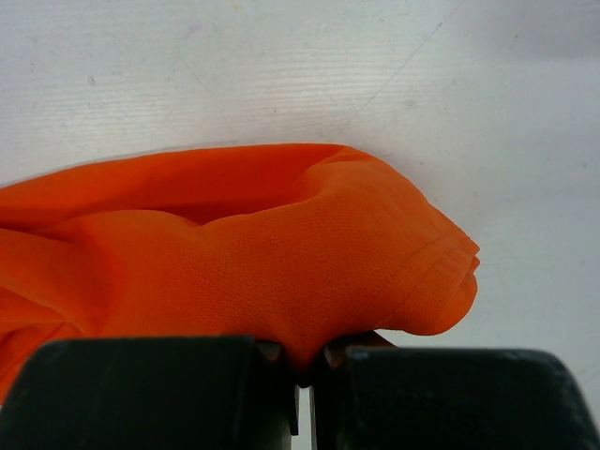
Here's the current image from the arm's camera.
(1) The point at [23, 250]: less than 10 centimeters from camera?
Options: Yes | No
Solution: No
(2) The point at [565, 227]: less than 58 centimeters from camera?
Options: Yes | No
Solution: Yes
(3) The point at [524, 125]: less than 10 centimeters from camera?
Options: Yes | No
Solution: No
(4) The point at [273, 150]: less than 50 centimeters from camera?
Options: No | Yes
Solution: Yes
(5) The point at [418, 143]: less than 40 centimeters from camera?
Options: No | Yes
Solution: Yes
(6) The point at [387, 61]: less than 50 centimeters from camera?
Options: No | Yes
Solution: Yes
